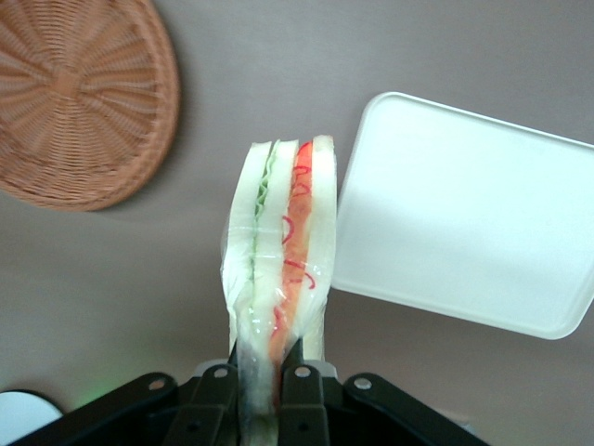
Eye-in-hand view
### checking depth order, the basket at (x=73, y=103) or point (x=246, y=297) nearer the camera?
Point (x=246, y=297) sits closer.

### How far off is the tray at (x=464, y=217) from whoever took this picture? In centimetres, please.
It's about 47.4cm away.

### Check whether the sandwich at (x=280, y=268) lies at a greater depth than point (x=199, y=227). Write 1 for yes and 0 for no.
0

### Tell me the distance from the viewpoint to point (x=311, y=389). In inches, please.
The camera is 4.2in from point (x=311, y=389).

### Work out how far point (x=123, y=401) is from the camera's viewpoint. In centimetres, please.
Close to 10.0cm.

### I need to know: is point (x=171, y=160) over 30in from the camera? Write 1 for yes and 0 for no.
0

